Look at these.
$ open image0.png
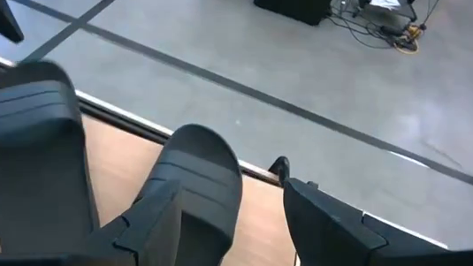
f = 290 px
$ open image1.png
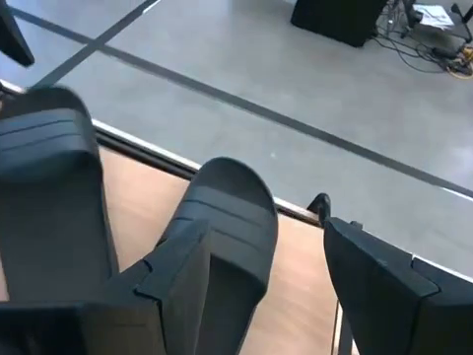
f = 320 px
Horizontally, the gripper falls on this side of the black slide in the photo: right
